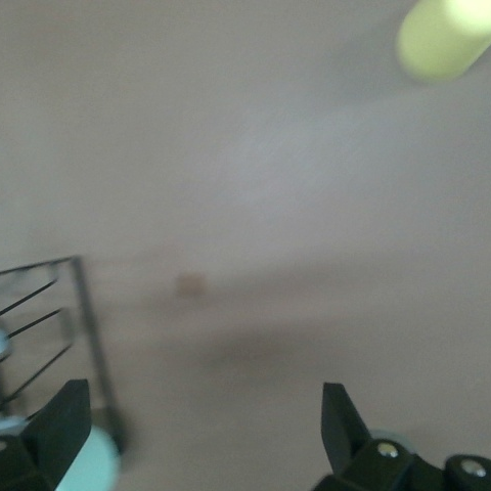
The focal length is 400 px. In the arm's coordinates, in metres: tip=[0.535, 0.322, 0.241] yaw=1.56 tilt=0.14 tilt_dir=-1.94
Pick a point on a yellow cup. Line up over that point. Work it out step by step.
Yellow cup: pixel (453, 31)
Where the gripper would land: (255, 289)
Gap right in the image ~ 0.168 m
Gap up in the image ~ 0.221 m
Image right, in the arm's axes = (cos(yaw), sin(yaw)) = (cos(1.56), sin(1.56)) = (0.011, 1.000)
Image up, in the arm's axes = (-sin(yaw), cos(yaw)) = (-1.000, 0.011)
Move = gap right * image right + gap up * image up = 0.168 * (0.011, 1.000) + 0.221 * (-1.000, 0.011) = (-0.219, 0.170) m
Target = tip + move = (0.535, 0.322) + (-0.219, 0.170) = (0.316, 0.492) m
Length of the move = sqrt((-0.219)**2 + 0.170**2) = 0.277 m
Lined up already (within 0.02 m)? 0.277 >= 0.02, so no
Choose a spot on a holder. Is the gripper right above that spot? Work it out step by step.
Holder: pixel (9, 318)
Where the gripper would land: (255, 289)
Gap right in the image ~ -0.279 m
Gap up in the image ~ -0.035 m
Image right, in the arm's axes = (cos(yaw), sin(yaw)) = (cos(1.56), sin(1.56)) = (0.011, 1.000)
Image up, in the arm's axes = (-sin(yaw), cos(yaw)) = (-1.000, 0.011)
Move = gap right * image right + gap up * image up = -0.279 * (0.011, 1.000) + (-0.035) * (-1.000, 0.011) = (0.032, -0.279) m
Target = tip + move = (0.535, 0.322) + (0.032, -0.279) = (0.567, 0.043) m
Length of the move = sqrt(0.032**2 + (-0.279)**2) = 0.281 m
Lined up (within 0.02 m)? 0.281 >= 0.02, so no
